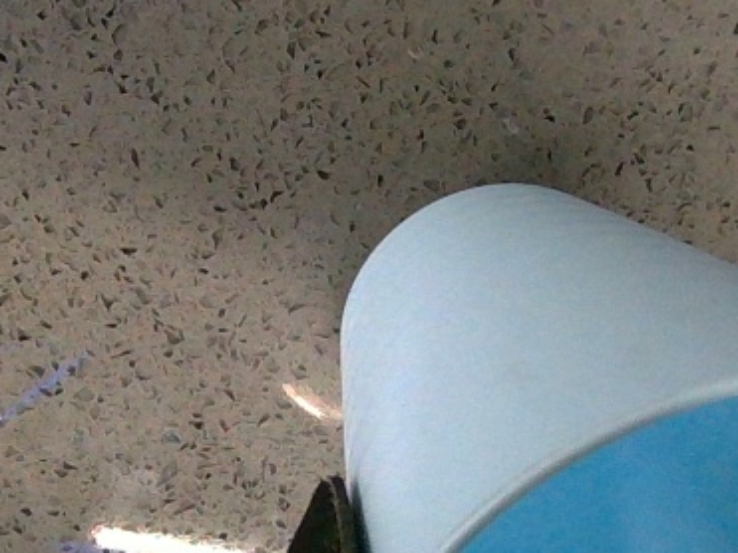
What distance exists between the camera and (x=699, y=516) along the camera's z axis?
0.134 metres

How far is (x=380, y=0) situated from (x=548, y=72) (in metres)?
0.037

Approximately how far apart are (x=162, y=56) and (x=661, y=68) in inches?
3.96

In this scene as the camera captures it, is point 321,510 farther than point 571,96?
No

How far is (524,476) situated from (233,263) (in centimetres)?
10.1

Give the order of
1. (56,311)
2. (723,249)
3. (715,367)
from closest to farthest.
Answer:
(715,367) → (56,311) → (723,249)

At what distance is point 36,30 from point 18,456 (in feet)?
0.278

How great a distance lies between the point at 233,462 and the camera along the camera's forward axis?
0.543ft

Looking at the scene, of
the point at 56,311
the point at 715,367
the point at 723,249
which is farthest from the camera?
the point at 723,249

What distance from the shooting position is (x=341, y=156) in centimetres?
16.1

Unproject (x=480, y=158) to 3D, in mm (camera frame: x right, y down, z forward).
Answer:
(22, -24, 167)

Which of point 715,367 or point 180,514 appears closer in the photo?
point 715,367

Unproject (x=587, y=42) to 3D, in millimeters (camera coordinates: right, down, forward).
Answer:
(43, -46, 168)

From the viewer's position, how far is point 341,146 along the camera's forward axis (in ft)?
0.528

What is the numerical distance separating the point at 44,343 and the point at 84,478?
30 millimetres

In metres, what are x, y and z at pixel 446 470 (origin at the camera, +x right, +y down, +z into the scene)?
(0.007, 0.019, 0.077)

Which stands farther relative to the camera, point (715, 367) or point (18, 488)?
point (18, 488)

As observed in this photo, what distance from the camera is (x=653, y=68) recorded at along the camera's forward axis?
17.2cm

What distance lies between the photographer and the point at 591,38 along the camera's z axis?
0.553ft

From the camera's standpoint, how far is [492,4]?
0.536 ft

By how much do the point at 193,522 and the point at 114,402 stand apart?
3.2 cm

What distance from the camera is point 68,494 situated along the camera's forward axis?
0.523 ft

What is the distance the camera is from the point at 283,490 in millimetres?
169
